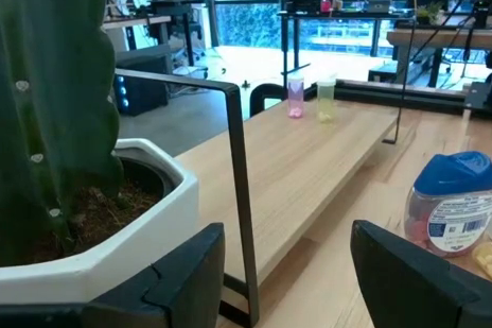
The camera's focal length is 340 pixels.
In 3D, how far are the fingertips from the ribbed cactus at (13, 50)? A rough figure will do. Don't use digits. -> Eleven centimetres
In 3D, how far are the fingertips from the white pot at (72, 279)? A rough figure will do. Don't use digits. -> Seven centimetres
